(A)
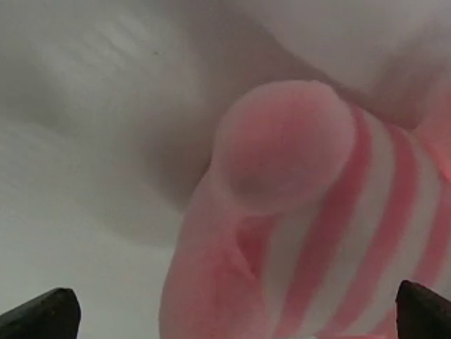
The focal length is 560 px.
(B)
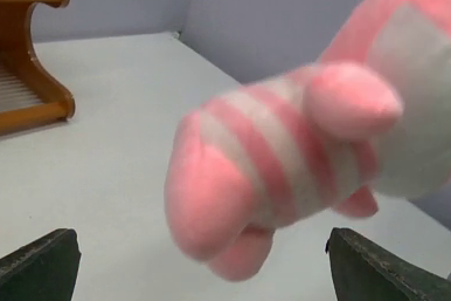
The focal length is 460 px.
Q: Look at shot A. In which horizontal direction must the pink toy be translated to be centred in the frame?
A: Left.
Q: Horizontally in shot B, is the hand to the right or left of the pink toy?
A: Left.
